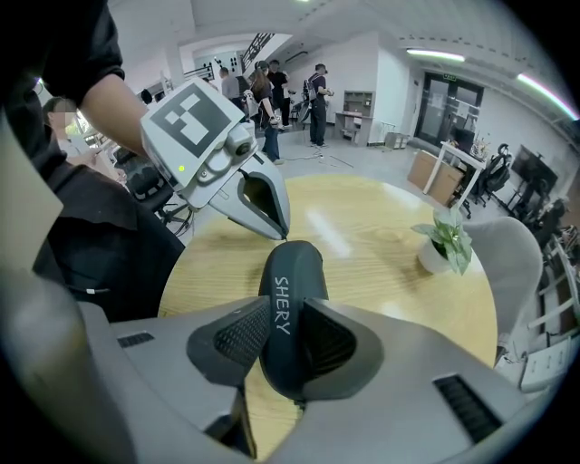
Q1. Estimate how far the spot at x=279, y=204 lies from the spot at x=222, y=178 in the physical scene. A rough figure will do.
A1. 8 cm.

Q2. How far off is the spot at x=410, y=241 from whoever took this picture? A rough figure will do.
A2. 20 cm.

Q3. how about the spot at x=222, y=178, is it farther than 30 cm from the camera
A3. No.

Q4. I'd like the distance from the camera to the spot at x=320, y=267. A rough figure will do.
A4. 14 cm.

